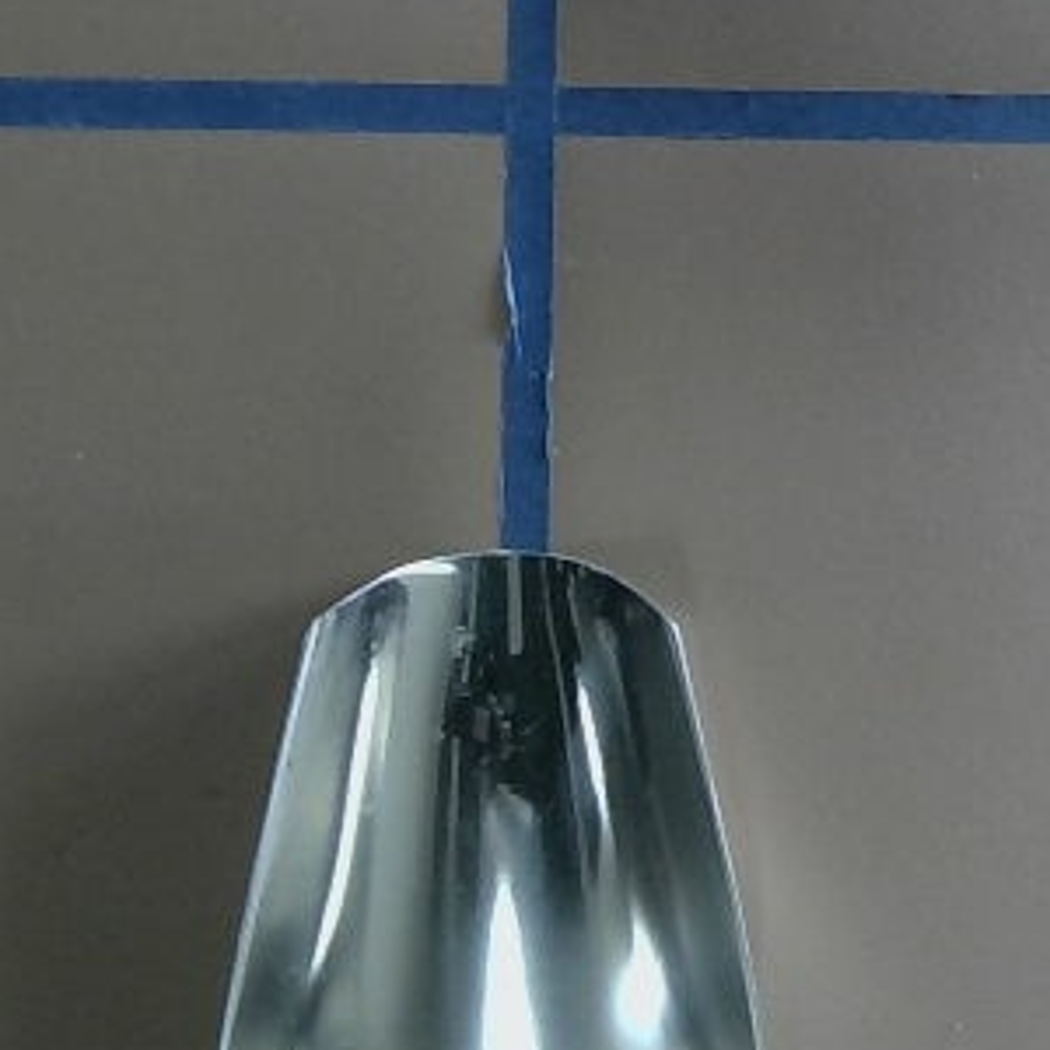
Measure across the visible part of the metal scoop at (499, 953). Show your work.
Actual size ≈ 9.3 cm
Edge pixels: (239, 953), (743, 953)
Size in the image = 743 − 239 = 504 px
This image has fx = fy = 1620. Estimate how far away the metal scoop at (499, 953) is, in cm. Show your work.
Distance = focal length × actual size / size in the image = 1620 × 9.3 / 504 = 29.9 cm
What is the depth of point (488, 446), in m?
0.328
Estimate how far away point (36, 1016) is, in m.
0.326
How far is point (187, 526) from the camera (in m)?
0.326
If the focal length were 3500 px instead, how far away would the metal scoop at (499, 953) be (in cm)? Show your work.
Distance = focal length × actual size / size in the image = 3500 × 9.3 / 504 = 64.6 cm
